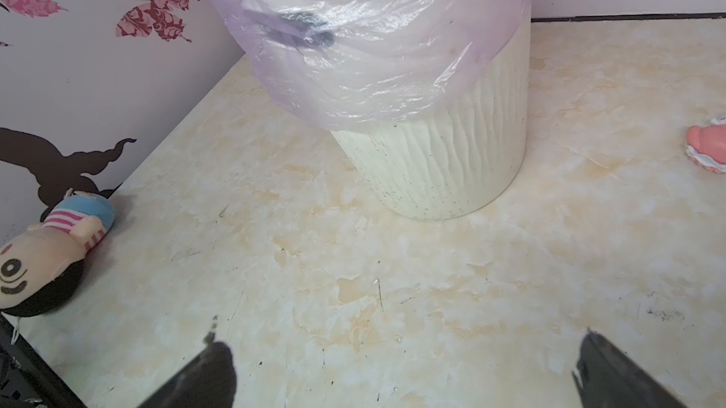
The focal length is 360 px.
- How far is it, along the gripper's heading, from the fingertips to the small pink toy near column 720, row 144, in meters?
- 0.263 m in the pointing direction.
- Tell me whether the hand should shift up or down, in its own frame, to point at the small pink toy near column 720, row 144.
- In the tool frame, pointing straight at the small pink toy near column 720, row 144 requires the gripper to move down.
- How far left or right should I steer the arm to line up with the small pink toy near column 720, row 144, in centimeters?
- For the small pink toy near column 720, row 144: 31.1 cm right.
